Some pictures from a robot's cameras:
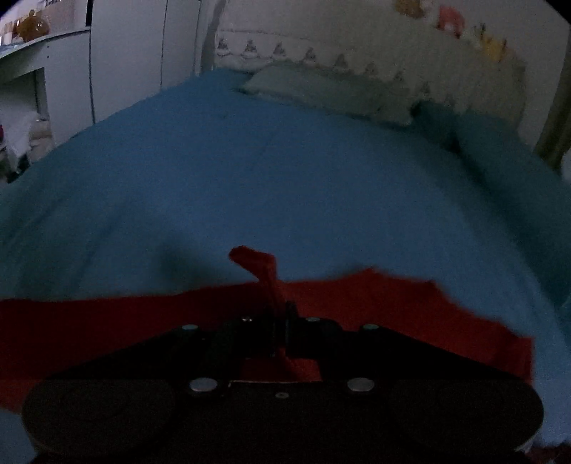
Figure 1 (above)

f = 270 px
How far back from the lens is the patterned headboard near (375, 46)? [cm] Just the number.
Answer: 101.2
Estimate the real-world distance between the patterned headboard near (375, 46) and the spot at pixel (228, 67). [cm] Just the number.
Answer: 78.8
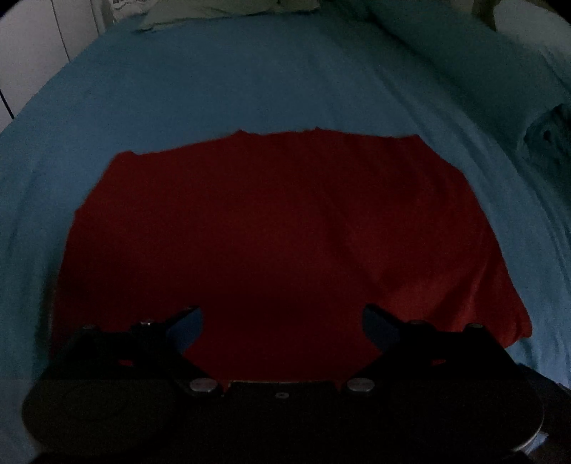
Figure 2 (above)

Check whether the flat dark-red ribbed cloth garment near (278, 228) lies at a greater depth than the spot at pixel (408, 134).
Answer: no
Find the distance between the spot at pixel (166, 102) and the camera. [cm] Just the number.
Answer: 36.5
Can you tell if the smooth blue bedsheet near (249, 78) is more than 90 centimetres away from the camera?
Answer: no
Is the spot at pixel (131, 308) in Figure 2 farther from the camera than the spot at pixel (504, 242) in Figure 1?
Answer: no
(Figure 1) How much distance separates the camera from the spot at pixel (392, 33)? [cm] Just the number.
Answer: 95.0
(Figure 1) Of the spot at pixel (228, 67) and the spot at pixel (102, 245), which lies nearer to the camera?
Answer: spot at pixel (102, 245)
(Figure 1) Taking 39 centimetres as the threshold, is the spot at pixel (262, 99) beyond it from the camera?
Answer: yes
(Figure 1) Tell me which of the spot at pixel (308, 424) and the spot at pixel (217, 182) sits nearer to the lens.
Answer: spot at pixel (308, 424)
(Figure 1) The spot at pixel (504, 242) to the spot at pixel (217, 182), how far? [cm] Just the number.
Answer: 64.3
